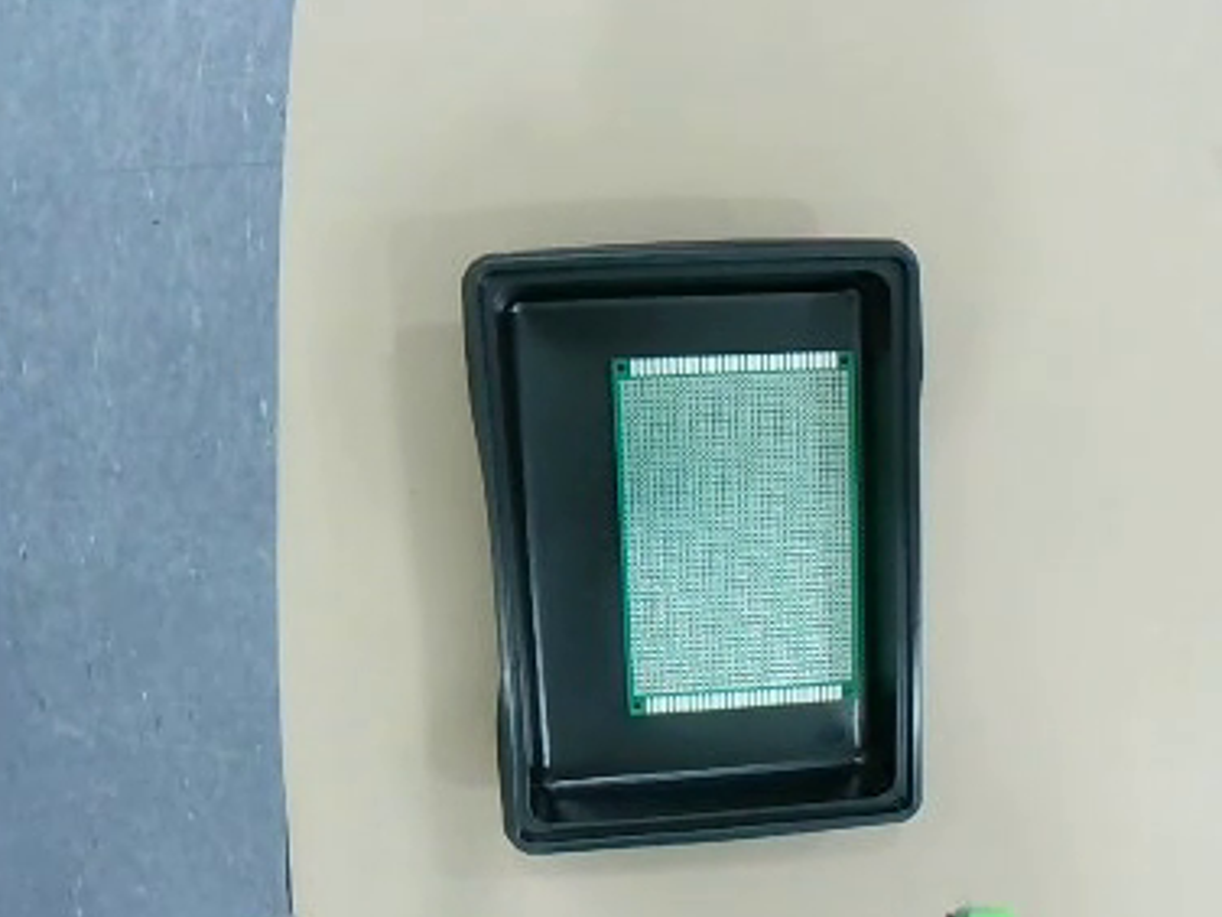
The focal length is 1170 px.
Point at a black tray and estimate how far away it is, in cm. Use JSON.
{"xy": [599, 775], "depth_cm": 40.0}
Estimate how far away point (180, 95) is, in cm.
114.1
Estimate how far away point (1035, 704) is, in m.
0.411
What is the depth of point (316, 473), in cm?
37.5
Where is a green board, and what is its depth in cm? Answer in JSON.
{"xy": [736, 447], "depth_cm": 38.1}
